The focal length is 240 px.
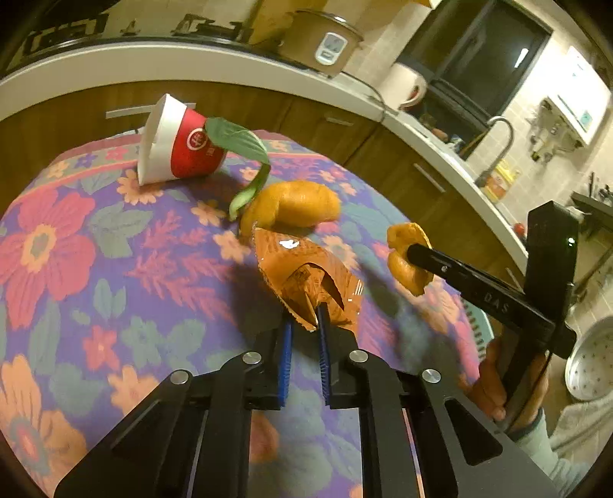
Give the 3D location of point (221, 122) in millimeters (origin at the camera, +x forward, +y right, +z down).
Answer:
(172, -74, -114)

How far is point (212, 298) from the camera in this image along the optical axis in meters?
0.150

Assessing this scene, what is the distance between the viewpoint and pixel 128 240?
14.1cm

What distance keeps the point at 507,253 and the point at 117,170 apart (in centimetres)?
98.8

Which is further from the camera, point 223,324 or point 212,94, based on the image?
point 212,94

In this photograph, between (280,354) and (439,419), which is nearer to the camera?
(439,419)

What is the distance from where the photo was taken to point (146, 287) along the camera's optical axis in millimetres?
130

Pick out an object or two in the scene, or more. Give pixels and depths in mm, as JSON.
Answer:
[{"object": "wrapper", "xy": [310, 282], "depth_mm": 123}]

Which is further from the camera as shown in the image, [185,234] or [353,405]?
[185,234]

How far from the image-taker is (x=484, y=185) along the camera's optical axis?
86.0cm

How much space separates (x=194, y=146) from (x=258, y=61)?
0.798ft

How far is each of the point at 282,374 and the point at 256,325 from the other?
0.083 metres

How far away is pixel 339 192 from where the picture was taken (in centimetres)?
31.5

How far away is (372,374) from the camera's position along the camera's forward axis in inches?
2.70

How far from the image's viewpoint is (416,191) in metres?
0.756

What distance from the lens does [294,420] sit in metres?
0.121

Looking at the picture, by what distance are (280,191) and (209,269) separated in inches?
3.37

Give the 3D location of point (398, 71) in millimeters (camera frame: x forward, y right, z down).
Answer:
(731, 397, -790)
